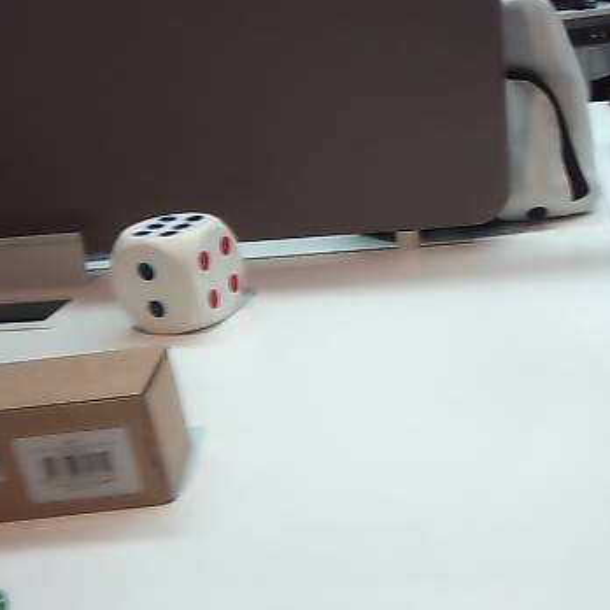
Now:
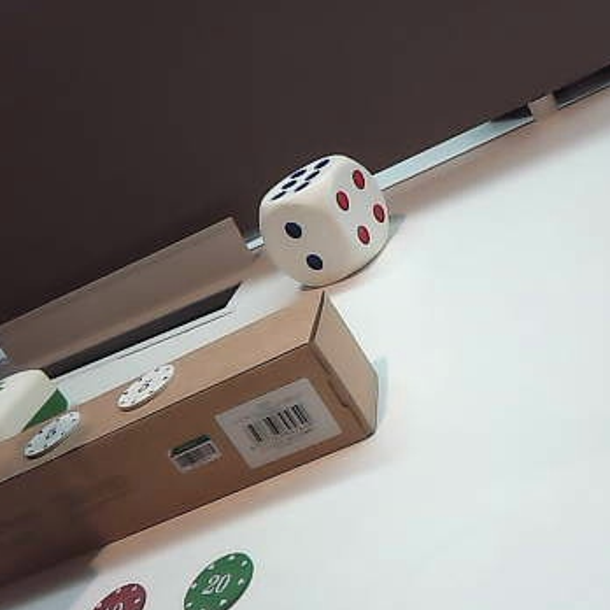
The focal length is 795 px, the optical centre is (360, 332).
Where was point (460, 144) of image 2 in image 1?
[325, 244]
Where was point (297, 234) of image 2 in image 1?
[148, 276]
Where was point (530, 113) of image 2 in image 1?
[395, 240]
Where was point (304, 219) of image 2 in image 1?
[160, 265]
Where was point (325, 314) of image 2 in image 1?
[161, 370]
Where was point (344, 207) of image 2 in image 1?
[203, 267]
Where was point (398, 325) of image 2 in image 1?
[224, 398]
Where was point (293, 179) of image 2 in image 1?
[160, 223]
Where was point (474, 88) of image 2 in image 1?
[354, 200]
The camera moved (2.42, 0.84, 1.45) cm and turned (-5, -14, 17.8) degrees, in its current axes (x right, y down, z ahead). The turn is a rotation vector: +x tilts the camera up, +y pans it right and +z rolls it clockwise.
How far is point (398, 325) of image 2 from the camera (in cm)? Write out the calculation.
Match in image 1: (224, 398)
Lens distortion: small
With the camera's turn undone = (224, 398) rotated by (5, 14, -17.8) degrees = (432, 337)
Parallax in x = 432 − 398 = 34 px
Pixels from centre = 432 − 360 = 72 px
Depth = (focal length × move right − pixels from centre × move ahead) ÷ parallax = (795 × 2.42 − 72 × 1.45) ÷ 34 = (1923.9 − 104.4) ÷ 34 = 1819.5 ÷ 34 = 53.5 cm
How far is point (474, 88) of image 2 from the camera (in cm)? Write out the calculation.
Match in image 1: (354, 200)
Lens distortion: small
With the camera's turn undone = (354, 200) rotated by (5, 14, -17.8) degrees = (497, 102)
Parallax in x = 497 − 474 = 23 px
Pixels from centre = 497 − 360 = 137 px
Depth = (focal length × move right − pixels from centre × move ahead) ÷ parallax = (795 × 2.42 − 137 × 1.45) ÷ 23 = (1923.9 − 198.65) ÷ 23 = 1725.25 ÷ 23 = 75.0 cm
